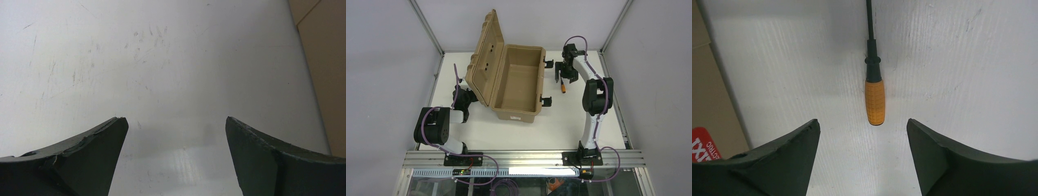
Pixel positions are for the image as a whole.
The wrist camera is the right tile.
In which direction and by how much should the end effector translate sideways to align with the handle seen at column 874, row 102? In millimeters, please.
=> Right by 12 millimeters
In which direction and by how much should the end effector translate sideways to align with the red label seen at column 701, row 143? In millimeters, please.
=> Left by 154 millimeters
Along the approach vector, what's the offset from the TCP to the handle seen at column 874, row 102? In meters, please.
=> Approximately 0.03 meters
